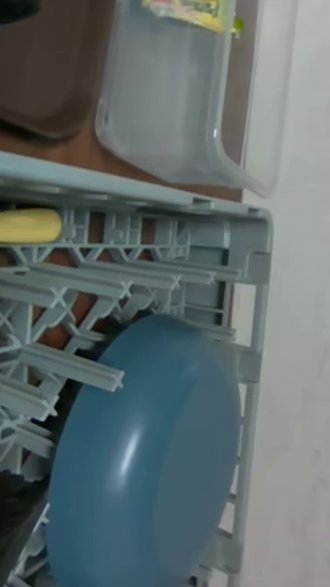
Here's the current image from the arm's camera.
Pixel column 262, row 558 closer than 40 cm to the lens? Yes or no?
No.
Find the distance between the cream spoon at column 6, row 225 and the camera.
26.7 cm.
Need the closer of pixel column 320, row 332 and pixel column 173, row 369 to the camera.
Pixel column 173, row 369.
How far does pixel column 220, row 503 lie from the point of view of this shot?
38.5 cm.
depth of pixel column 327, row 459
58.4 cm.
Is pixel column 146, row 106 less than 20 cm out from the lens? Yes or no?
No.
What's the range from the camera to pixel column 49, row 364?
29.7 cm.
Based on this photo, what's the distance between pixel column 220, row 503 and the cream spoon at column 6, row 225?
27.2 cm.
